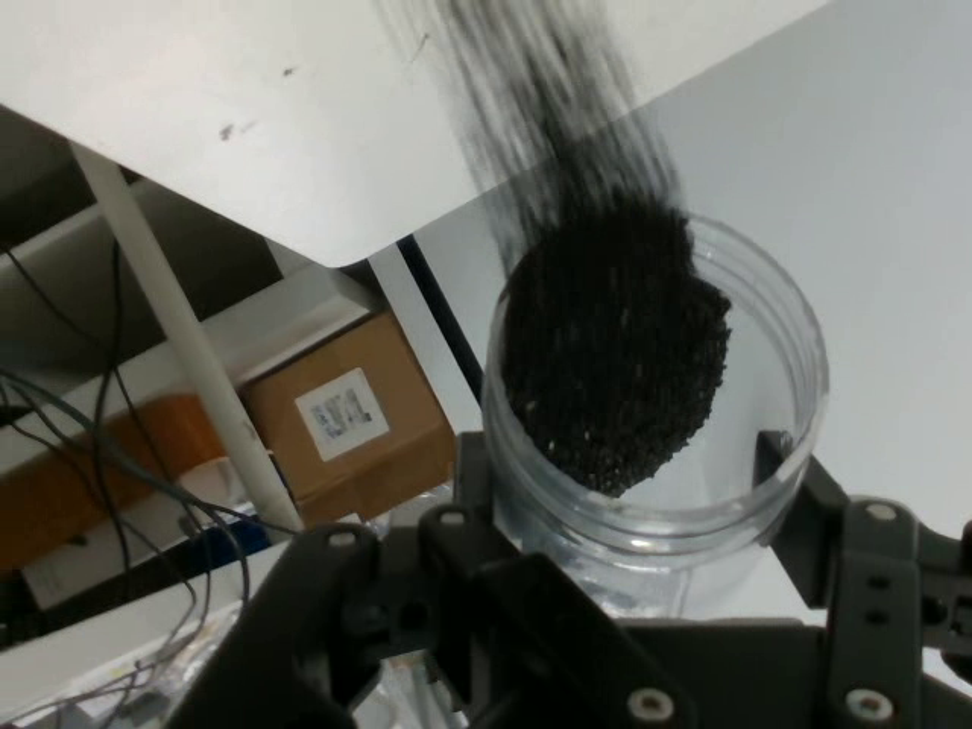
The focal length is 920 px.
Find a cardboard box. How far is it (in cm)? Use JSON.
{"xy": [353, 424], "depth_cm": 121.8}
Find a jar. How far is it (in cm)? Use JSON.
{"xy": [656, 550], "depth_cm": 15.9}
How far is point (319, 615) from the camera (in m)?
0.119
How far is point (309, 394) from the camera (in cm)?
124.2
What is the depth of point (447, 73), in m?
0.488
